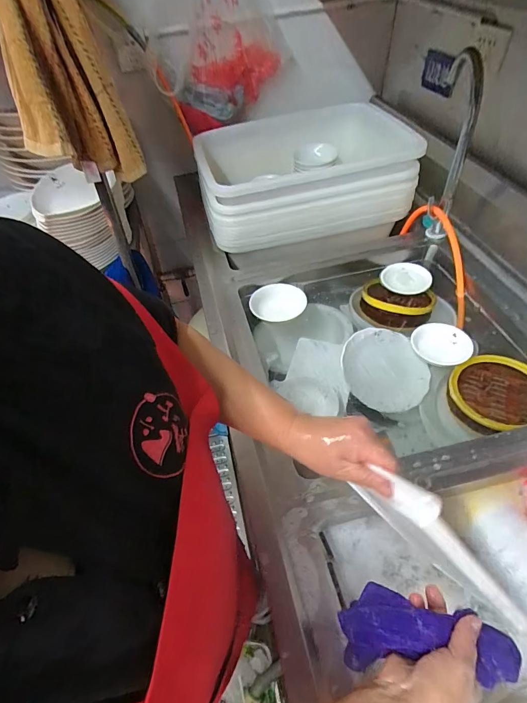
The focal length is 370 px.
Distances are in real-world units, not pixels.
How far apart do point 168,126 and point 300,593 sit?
128.5 cm

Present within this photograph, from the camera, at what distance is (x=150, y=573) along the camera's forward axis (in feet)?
0.720

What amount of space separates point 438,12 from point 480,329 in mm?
788

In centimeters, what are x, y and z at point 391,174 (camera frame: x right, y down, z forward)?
(29.7, -41.1, 94.5)

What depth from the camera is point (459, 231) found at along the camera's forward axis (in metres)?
0.976

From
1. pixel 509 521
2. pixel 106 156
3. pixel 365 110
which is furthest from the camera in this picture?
pixel 365 110

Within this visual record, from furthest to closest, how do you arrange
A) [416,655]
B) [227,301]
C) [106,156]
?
1. [227,301]
2. [106,156]
3. [416,655]

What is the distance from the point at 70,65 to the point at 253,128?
1.860ft

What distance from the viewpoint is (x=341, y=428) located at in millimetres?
387

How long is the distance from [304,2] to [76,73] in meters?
0.747

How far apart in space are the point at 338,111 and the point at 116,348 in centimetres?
115.9

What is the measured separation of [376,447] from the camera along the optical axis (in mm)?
370

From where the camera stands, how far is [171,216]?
1.420m

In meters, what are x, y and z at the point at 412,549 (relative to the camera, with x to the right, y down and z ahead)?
(0.220, 0.299, 0.539)

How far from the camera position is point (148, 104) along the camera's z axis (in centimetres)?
114.7

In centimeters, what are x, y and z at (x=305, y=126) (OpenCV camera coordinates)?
(11.1, -62.6, 112.2)

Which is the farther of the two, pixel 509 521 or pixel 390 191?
pixel 390 191

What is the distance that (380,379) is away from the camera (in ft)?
2.456

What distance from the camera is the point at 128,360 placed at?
0.869 ft

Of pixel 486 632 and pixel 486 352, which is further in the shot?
pixel 486 352

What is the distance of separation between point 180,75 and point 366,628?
1348mm

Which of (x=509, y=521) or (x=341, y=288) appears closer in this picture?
(x=509, y=521)

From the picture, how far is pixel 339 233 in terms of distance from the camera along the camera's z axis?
99.5cm
